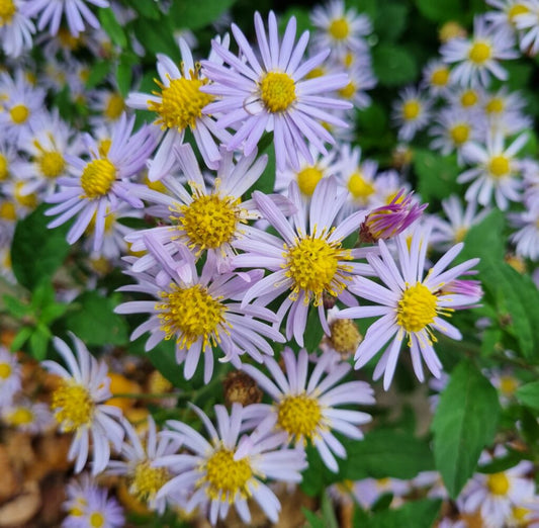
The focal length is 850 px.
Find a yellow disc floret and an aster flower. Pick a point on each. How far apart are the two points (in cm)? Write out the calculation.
Yellow disc floret: pixel (316, 267), depth: about 14.6 cm
Aster flower: pixel (303, 255), depth: about 14.9 cm
Gap across the image: about 0.3 cm
Depth gap = 14.9 - 14.6 = 0.3 cm
Total distance = sqrt(gap across the image^2 + depth gap^2) = sqrt(0.3^2 + 0.3^2) = 0.4 cm
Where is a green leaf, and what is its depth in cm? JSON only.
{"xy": [463, 425], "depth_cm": 17.7}
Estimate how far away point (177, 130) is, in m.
0.159
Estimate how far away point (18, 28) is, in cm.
20.8
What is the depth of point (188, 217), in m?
0.152
